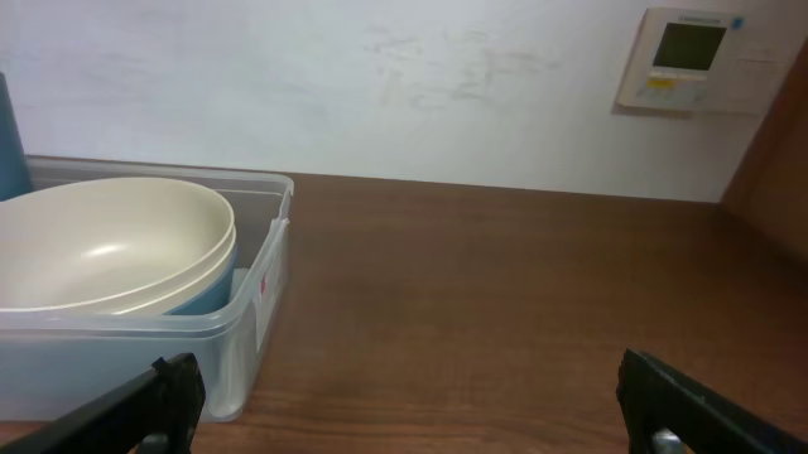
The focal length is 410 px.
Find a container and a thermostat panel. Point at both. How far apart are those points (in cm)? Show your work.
Container: pixel (128, 360), depth ~ 21.7 cm
Thermostat panel: pixel (688, 57), depth ~ 54.6 cm
Gap in the image plane ~ 61.1 cm
Depth gap = 54.6 - 21.7 = 32.9 cm
Distance = sqrt(gap in the image plane**2 + depth gap**2) = sqrt(61.1**2 + 32.9**2) = 69.4 cm
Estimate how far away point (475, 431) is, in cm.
27.5
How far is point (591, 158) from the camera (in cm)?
62.8
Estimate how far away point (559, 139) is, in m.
0.612
